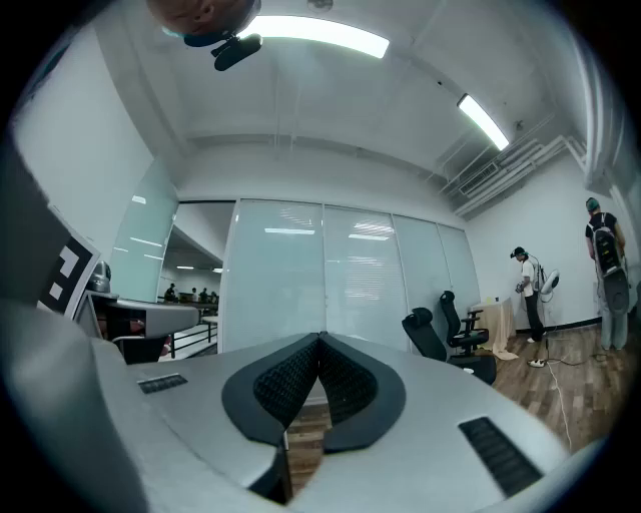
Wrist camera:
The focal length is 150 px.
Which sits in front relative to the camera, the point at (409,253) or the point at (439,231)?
The point at (409,253)
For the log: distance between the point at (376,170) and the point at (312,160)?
Approximately 1.13 m
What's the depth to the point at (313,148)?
Approximately 2.25 m
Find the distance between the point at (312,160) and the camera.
Approximately 2.14 m
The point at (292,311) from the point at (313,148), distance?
Approximately 2.49 m
